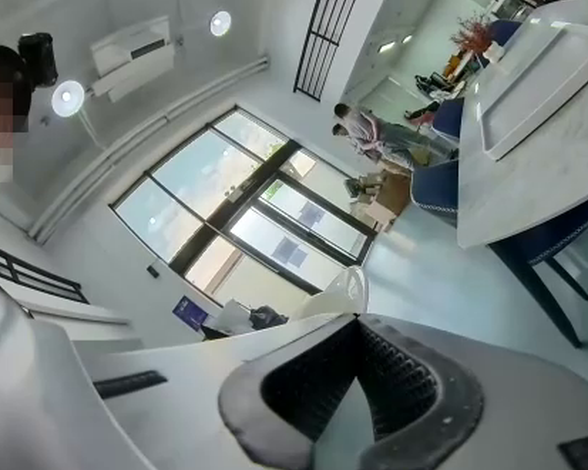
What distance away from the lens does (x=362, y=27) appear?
109.66 inches

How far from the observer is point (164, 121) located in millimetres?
3768

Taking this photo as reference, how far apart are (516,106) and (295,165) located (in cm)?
419.9

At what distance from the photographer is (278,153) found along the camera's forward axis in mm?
4331

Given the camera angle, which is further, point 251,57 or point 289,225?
point 251,57

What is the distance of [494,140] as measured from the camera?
33.2 centimetres

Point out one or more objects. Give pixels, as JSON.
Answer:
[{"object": "white chair", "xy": [338, 291]}]

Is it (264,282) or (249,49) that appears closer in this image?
(264,282)

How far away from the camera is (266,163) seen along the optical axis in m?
4.22

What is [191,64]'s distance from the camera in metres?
3.70

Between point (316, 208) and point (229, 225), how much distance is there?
5.195 ft

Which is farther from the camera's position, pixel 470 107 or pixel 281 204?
pixel 281 204

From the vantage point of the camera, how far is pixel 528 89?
0.24m

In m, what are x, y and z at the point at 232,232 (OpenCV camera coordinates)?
(-1.043, -0.027, 3.772)

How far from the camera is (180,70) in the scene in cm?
363.2

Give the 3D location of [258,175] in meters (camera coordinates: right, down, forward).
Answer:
(-0.705, -1.110, 4.114)

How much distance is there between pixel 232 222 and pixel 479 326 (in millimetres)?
3667

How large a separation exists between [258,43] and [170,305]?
5.66 meters
